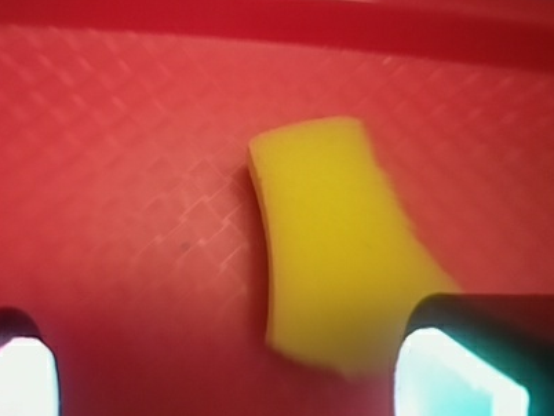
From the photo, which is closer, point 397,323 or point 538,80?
point 397,323

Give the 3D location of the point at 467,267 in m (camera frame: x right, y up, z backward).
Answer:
(0.055, -0.017, -0.139)

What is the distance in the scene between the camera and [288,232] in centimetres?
12.0

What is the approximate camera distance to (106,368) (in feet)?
0.383

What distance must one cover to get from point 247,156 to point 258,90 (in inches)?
0.83

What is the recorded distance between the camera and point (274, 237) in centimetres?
12.0

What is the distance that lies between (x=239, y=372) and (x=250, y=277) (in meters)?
0.025

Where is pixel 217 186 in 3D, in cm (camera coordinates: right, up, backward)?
(-1.7, 0.6, -12.9)

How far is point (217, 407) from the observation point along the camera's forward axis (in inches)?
4.74

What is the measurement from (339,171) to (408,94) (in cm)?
4.0

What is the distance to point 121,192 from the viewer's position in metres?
0.124

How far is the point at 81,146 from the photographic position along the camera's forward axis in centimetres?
12.4

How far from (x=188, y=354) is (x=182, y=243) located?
0.030m

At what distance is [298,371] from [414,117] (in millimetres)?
82

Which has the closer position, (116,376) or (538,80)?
(116,376)

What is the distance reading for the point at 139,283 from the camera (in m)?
0.121

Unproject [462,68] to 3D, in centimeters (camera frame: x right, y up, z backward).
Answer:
(6.0, 4.5, -14.9)

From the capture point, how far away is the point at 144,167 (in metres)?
0.126

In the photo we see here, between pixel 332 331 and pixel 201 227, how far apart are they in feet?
0.143

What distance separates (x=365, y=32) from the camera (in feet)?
0.458
